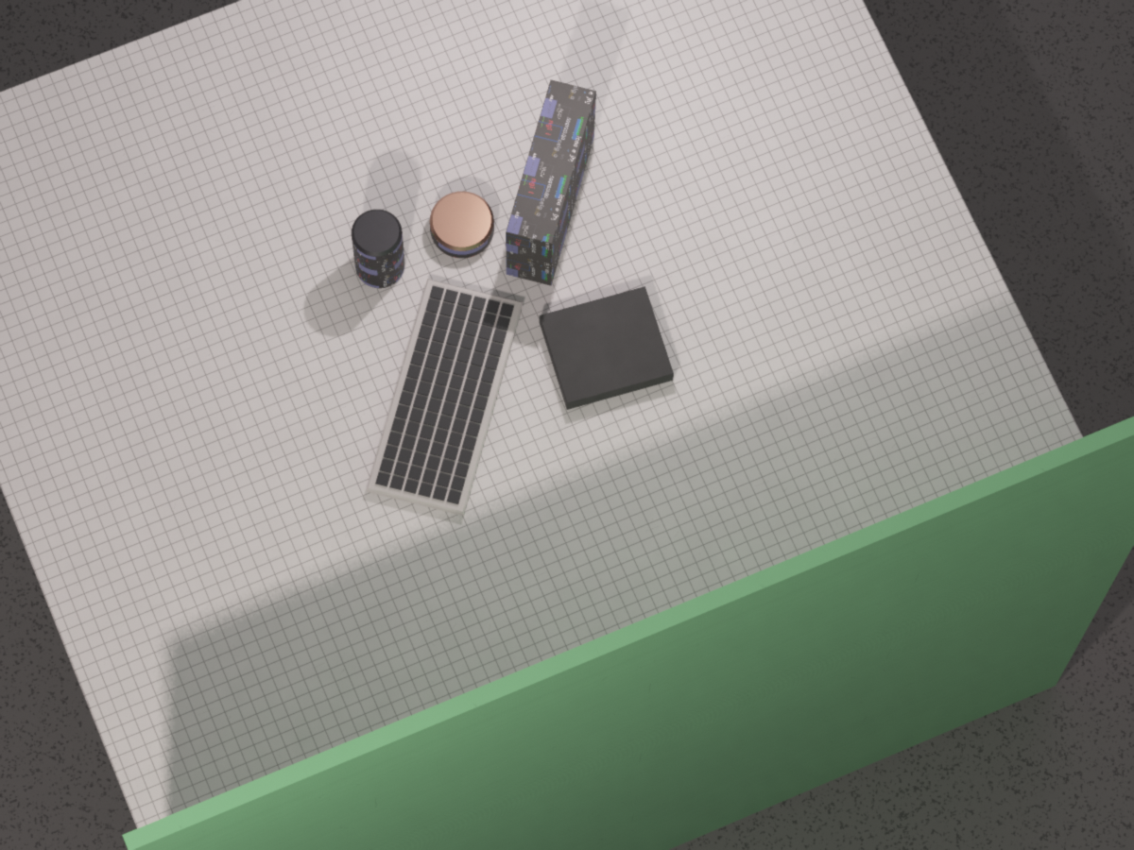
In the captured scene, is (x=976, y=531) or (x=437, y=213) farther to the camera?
(x=437, y=213)

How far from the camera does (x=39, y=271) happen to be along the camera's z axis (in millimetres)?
4696

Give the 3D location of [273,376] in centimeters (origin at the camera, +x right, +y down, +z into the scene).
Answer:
(-38.3, -6.4, 465.2)

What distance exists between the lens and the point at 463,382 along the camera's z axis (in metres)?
4.638

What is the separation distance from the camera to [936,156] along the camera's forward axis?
4.764 metres

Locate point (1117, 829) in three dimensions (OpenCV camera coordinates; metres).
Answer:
(0.812, 0.597, 5.259)

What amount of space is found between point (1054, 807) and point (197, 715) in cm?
142.6

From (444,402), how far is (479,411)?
0.047 m

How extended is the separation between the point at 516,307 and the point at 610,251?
0.496 ft

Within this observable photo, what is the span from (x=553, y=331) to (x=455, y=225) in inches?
7.66

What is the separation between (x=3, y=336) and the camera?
4.665 m

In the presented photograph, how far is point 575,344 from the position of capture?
15.231 feet

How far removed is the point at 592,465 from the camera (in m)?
4.618

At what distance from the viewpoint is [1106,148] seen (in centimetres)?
561.2

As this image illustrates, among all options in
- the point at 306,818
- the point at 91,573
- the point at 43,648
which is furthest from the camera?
the point at 43,648

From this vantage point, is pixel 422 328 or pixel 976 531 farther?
pixel 422 328

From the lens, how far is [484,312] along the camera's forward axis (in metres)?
4.669

